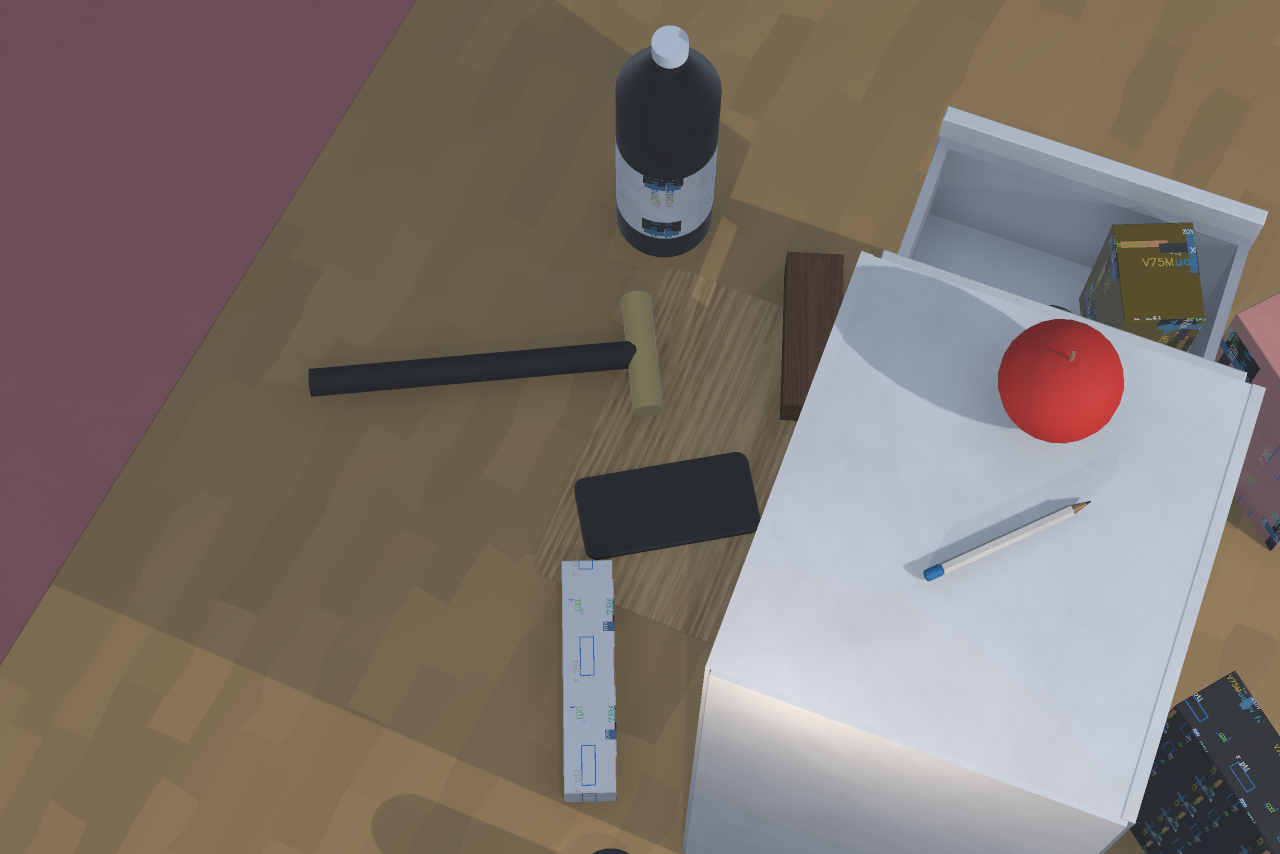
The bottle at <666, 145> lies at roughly 1.91 metres from the camera.
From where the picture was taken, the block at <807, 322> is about 2.05 metres away.
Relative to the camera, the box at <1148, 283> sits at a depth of 1.63 metres.
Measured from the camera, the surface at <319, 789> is 1.94 metres away.
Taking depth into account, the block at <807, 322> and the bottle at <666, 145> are 0.23 metres apart.
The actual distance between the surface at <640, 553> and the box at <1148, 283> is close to 0.57 metres.
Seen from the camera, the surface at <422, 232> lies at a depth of 2.13 metres.
